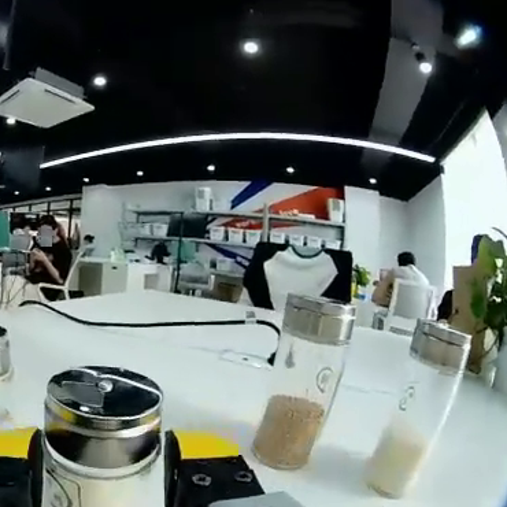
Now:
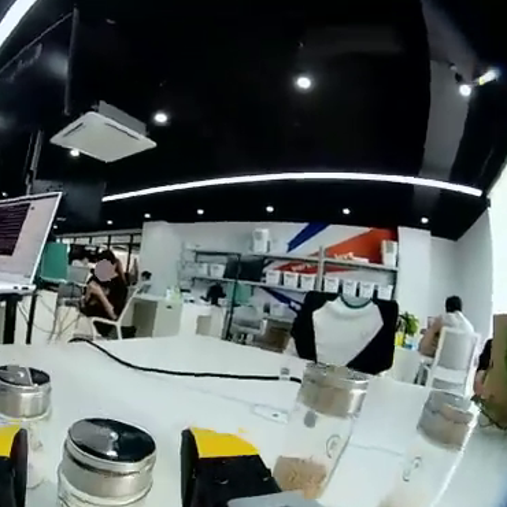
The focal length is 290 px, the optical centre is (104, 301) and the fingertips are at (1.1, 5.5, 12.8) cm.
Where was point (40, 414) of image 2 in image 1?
[1, 374]
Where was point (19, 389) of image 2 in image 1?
out of view
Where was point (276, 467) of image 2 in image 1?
[267, 411]
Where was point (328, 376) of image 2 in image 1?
[313, 301]
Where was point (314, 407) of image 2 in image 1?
[302, 336]
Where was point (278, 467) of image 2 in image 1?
[271, 409]
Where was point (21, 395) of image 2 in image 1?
out of view
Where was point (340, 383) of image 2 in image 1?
[327, 309]
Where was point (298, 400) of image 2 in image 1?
[284, 331]
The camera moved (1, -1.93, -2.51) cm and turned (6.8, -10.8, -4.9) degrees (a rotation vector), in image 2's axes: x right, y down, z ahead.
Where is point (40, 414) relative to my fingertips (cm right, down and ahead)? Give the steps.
Same point in image 1: (1, 374)
Lens distortion: too large to triangulate
Estimated depth: about 17.7 cm
Right of the camera: about -4.2 cm
Down from the camera: about 7.4 cm
Offset = (right, down, depth) - fingertips = (-4.2, 7.4, 17.7) - (1.1, 5.5, 12.8) = (-5.3, 1.9, 4.9) cm
Would closing now pinch that exact spot? no
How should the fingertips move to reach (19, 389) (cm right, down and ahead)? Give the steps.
Same point in image 1: out of view, so can't triangulate
Estimated depth: about 17.0 cm
Right of the camera: about -5.3 cm
Down from the camera: about 5.5 cm
Offset = (right, down, depth) - fingertips = (-5.3, 5.5, 17.0) - (1.1, 5.5, 12.8) = (-6.4, 0.0, 4.2) cm
Would closing now pinch that exact spot? no
